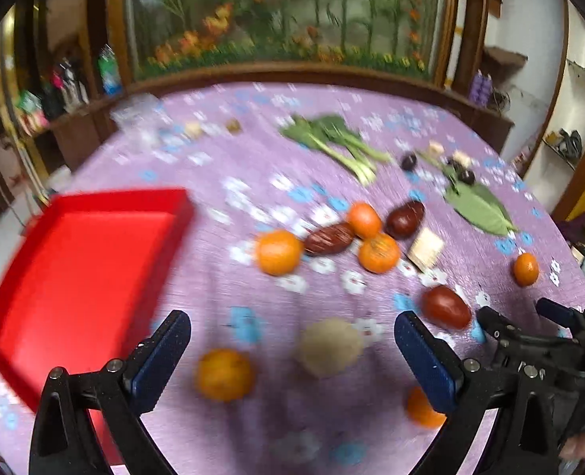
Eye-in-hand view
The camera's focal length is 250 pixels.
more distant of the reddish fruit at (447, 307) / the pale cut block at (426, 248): the pale cut block
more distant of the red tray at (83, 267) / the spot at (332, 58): the spot at (332, 58)
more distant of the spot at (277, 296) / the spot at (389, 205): the spot at (389, 205)
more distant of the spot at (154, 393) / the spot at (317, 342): the spot at (317, 342)
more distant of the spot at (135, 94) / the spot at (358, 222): the spot at (135, 94)
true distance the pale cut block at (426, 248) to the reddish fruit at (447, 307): 53 mm
